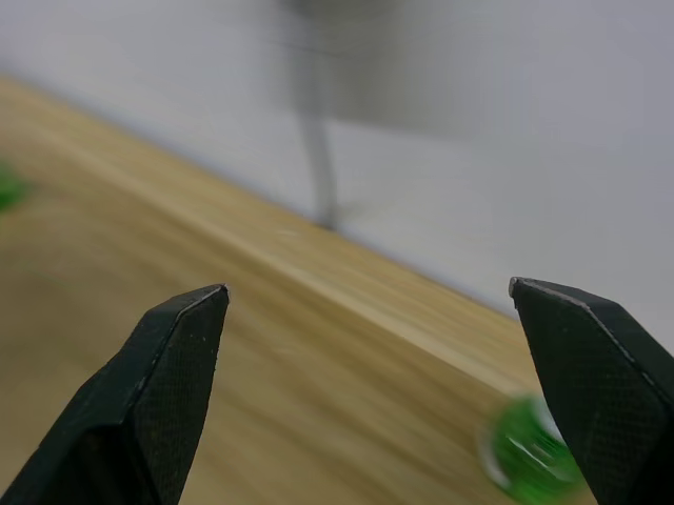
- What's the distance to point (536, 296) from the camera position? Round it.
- Roughly 9 cm.
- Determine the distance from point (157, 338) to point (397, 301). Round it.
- They're about 20 cm apart.
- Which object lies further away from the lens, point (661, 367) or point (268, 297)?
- I'd go with point (268, 297).
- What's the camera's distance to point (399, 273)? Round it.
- Around 28 cm.
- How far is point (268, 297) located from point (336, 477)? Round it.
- I'd say 11 cm.
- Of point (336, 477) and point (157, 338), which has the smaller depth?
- Point (157, 338).
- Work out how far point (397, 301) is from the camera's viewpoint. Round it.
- Around 26 cm.
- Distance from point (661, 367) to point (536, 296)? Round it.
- ~3 cm
